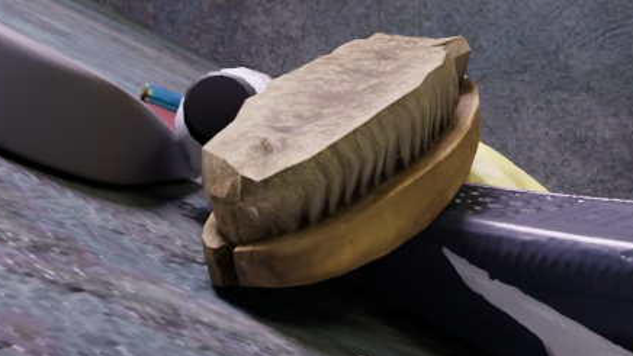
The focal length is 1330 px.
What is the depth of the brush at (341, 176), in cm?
41.5
